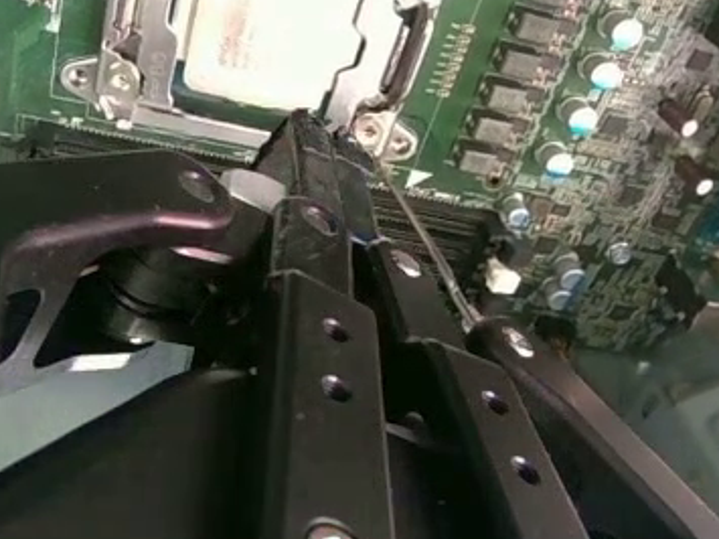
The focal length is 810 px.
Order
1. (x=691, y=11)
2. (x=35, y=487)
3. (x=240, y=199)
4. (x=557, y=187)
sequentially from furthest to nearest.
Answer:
(x=557, y=187), (x=691, y=11), (x=240, y=199), (x=35, y=487)

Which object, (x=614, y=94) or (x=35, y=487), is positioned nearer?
(x=35, y=487)

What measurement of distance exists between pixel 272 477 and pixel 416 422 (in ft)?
0.110

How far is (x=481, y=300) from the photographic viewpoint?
25.6cm

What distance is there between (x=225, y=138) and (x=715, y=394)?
0.511 ft

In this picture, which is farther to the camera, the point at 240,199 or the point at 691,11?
the point at 691,11

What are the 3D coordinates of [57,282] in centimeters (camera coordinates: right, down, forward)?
(-3.5, 0.2, 8.9)

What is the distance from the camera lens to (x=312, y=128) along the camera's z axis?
0.155m

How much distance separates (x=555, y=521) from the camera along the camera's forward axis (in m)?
0.082

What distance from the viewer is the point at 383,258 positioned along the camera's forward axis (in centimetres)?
12.5

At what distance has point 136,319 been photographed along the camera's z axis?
0.343 ft

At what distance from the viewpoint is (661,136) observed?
24.5cm

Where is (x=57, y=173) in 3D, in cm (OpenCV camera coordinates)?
(-3.6, -1.1, 9.3)

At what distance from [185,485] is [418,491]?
1.04 inches

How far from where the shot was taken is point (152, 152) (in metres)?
0.106

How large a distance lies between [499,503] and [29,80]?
181 millimetres

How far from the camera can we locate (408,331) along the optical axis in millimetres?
108

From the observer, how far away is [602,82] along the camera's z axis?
22.2cm

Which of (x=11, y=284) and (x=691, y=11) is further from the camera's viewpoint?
(x=691, y=11)

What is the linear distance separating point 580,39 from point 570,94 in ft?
0.053

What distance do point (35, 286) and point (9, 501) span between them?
3.0 cm

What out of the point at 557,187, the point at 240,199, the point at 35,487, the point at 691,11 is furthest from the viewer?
the point at 557,187

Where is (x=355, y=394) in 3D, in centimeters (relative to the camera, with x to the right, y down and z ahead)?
(-0.1, 1.3, 8.4)
